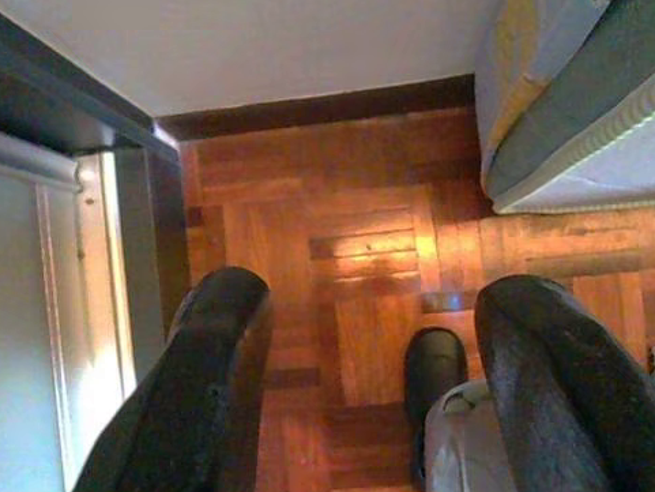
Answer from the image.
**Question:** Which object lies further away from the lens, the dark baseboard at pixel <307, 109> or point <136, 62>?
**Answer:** The dark baseboard at pixel <307, 109> is the farther one.

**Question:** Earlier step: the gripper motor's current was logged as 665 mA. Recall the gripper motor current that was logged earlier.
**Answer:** 665 mA

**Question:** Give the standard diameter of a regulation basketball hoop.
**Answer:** 18 inches (about 46 cm)

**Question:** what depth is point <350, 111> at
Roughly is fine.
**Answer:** Around 65 centimetres.

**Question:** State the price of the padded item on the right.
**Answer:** Can't tell from the photo.

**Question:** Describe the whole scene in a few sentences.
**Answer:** The view looks down at a reddish-brown parquet floor that meets a pale wall with a dark strip along its base. Two dark gripper fingers reach in from the bottom, with a dark shoe and a light trouser leg between them. A padded grey and white item is on the right, and a dark frame with a bright panel is on the left.

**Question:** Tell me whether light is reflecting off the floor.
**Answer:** Yes, there are bright reflections on the floor.

